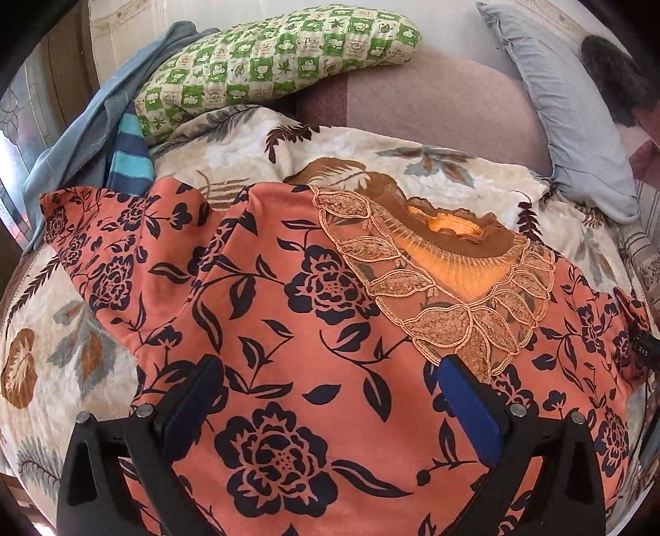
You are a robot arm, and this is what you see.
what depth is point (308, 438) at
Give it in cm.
13.5 centimetres

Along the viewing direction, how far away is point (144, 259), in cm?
17.3 centimetres

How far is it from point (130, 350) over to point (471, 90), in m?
0.622 metres

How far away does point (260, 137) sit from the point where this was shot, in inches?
12.4 inches

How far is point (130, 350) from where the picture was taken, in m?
0.143 metres

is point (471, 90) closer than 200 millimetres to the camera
no

